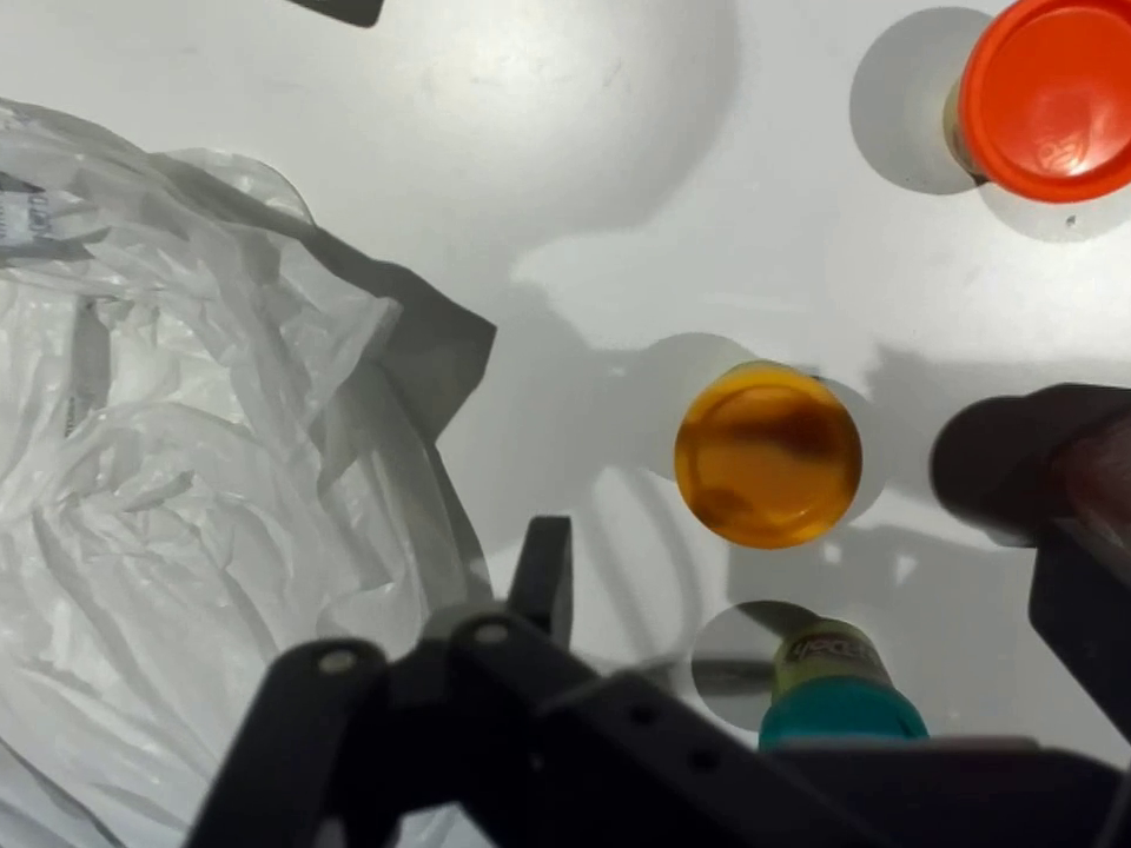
Quick check: is the small lid seen at [767, 437] narrow enough for fingers that open to 1 inch?
Options: No | Yes
No

With respect to the picture, does the teal-lidded jar seen at [835, 699] head down or up to reach the small lid seen at [767, 437]?
Options: up | down
up

